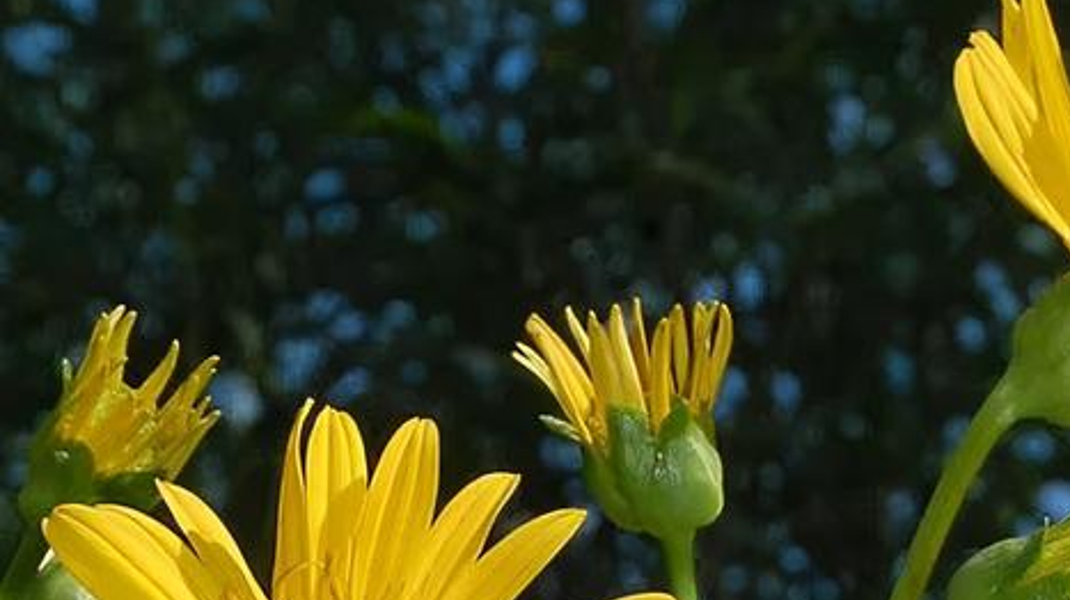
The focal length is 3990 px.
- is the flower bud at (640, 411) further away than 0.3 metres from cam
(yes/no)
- Yes
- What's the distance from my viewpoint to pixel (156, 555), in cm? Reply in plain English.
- Measured from the camera, pixel (156, 555) is 37.1 centimetres away.
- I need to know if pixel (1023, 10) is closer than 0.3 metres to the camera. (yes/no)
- No
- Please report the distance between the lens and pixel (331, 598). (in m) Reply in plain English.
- From the viewpoint of this photo, pixel (331, 598) is 0.378 metres away.
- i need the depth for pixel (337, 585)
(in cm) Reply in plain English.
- The range from the camera to pixel (337, 585) is 37.8 centimetres.
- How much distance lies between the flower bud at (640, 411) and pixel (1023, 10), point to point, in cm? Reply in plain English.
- Measured point to point, the flower bud at (640, 411) and pixel (1023, 10) are 6.5 centimetres apart.
